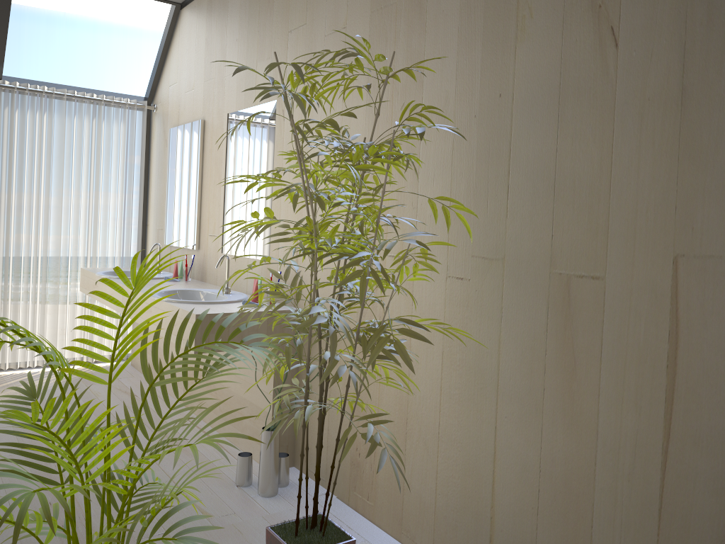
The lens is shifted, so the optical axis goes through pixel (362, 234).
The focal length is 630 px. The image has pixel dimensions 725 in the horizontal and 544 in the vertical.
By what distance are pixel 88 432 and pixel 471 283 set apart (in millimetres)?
1263

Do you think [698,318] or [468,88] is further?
[468,88]

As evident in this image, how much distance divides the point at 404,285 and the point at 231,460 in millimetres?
1422

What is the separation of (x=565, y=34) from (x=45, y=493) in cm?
270

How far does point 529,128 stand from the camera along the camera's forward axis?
1.94 metres

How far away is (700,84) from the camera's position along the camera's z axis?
1.52 metres

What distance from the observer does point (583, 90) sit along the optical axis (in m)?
1.79

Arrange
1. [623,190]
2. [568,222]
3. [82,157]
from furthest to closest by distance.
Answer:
[82,157], [568,222], [623,190]

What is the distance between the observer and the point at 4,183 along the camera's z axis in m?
4.50

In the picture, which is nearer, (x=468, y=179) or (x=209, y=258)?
(x=468, y=179)

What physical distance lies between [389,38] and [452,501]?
177 cm

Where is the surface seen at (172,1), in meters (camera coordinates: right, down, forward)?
(-1.38, -1.69, 4.56)

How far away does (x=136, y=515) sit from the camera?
1.57 m

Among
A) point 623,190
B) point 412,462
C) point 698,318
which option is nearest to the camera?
point 698,318

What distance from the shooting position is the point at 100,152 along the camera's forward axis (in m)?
4.83

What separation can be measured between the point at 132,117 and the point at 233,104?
62.5 inches

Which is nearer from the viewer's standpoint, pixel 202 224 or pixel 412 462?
pixel 412 462

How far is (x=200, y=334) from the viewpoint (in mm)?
2771

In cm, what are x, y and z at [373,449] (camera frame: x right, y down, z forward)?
(3, 58, 168)

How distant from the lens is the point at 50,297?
15.4 ft

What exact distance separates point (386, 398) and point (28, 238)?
334 centimetres

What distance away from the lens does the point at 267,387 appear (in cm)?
303

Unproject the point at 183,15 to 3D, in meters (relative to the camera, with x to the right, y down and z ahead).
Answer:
(-1.32, -1.60, 4.59)
